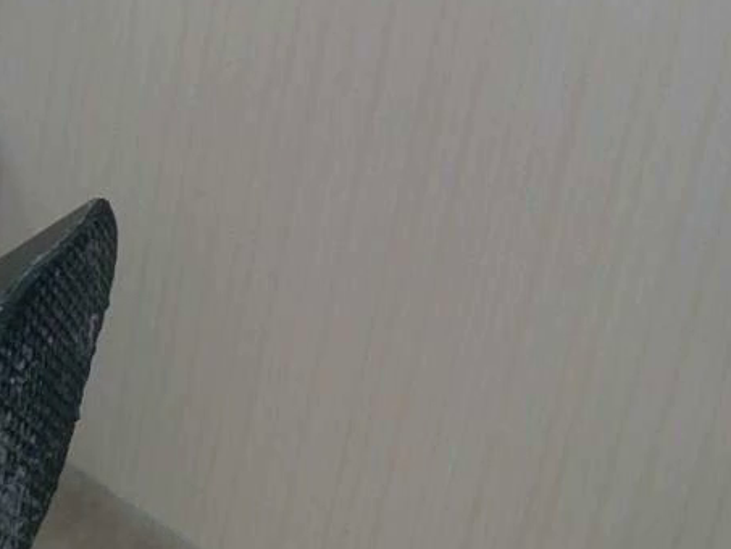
[request] Depth check: is point <163, 515> in front of point <444, 410> from the camera's point of view?
(A) No
(B) Yes
[reply] (A)
[request] Is point <517, 36> farther from the camera than point <267, 141>, or is it the other way around?
(A) point <267, 141>
(B) point <517, 36>
[reply] (A)
[request] What is the distance between the camera and point <389, 120>?
(A) 39.7 cm
(B) 22.4 cm
(C) 70.6 cm
[reply] (C)
[request] Where along the depth axis is point <246, 436>, counting from the camera?
(A) 87.0 cm
(B) 124.6 cm
[reply] (A)
[request] Depth of point <347, 351> from the viewer?
(A) 78.9 cm
(B) 311.2 cm
(C) 156.7 cm
[reply] (A)
[request] Tell me how far it is between point <267, 141> and point <389, 120>.
(A) 8.4 cm
(B) 13.3 cm
[reply] (B)
[request] how far is point <246, 436> from point <444, 410> in real life
(A) 38.2 cm
(B) 14.5 cm
(C) 23.6 cm
[reply] (C)
